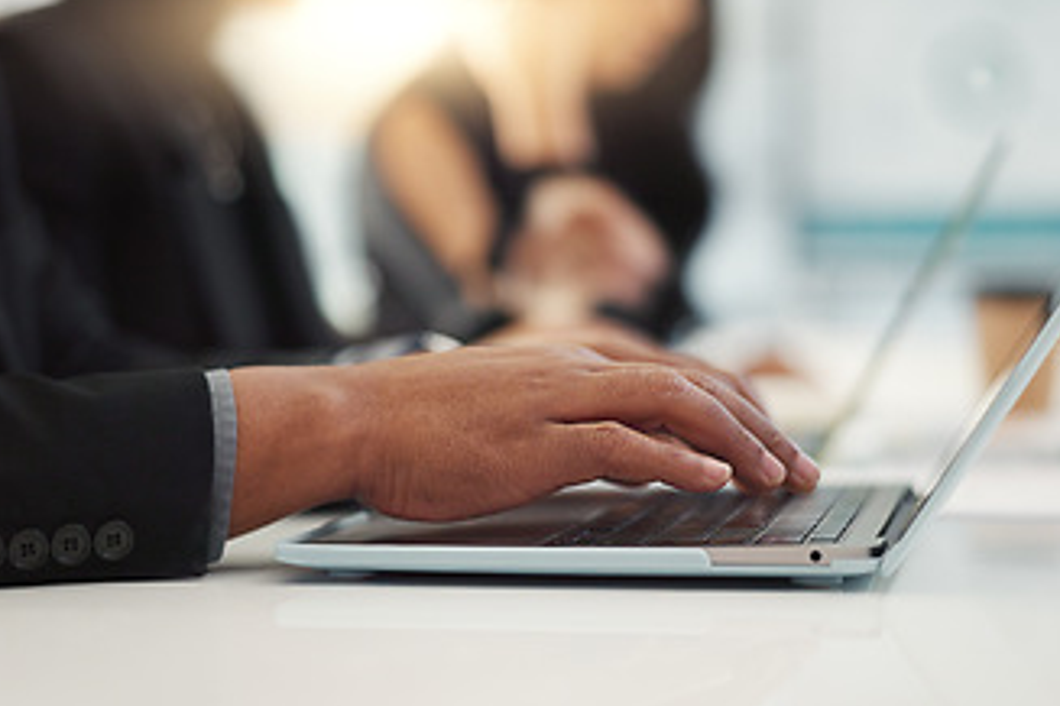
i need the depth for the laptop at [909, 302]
Around 134.6 cm.

